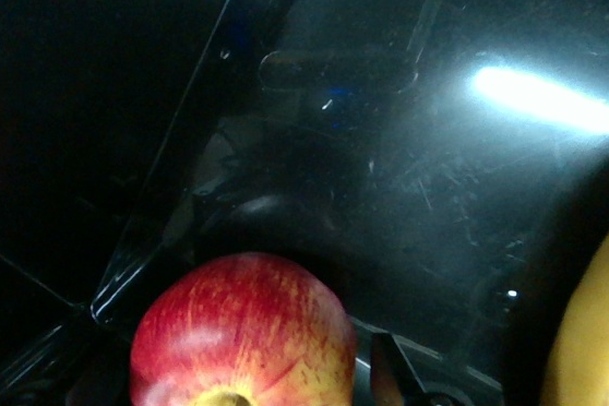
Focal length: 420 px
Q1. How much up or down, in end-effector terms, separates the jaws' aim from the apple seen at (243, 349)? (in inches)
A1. Up 1.0 in.

